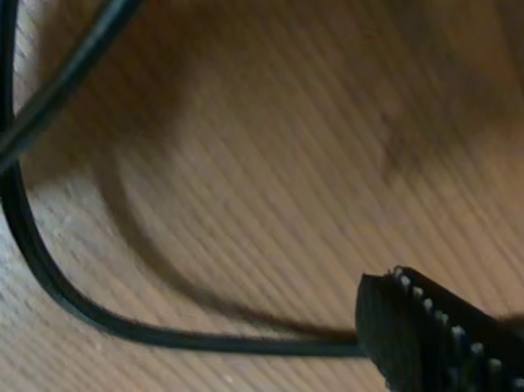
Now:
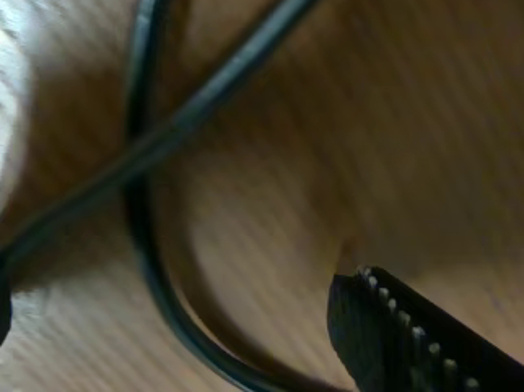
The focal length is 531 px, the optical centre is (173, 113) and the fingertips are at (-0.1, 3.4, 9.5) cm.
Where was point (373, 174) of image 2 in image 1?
[227, 121]
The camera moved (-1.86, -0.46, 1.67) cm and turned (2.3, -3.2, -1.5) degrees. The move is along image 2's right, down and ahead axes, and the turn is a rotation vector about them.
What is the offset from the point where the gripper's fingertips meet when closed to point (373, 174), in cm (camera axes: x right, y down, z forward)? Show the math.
Match in image 1: (227, 121)
Lens distortion: small
Without the rotation = (227, 121) rotated by (-2.3, 3.2, 1.5) degrees = (257, 144)
Disparity in x = 257 - 373 = -116 px
Pixels from centre = 257 - 173 = 84 px
Depth = (focal length * move right - pixels from centre * move ahead) / disparity = (531 * (-1.86) - 84 * 1.67) / (-116) = (-987.66 - 140.28) / (-116) = -1127.94 / (-116) = 9.7 cm
Right of the camera = (x - centre x) * depth / focal length = (373 - 173) * 9.7 / 531 = 3.7 cm
Down from the camera = (y - centre y) * depth / focal length = (174 - 113) * 9.7 / 531 = 1.1 cm
Offset = (right, down, depth) - fingertips = (3.7, 1.1, 9.7) - (-0.1, 3.4, 9.5) = (3.8, -2.3, 0.2) cm
Is that point where the fingertips would close? no
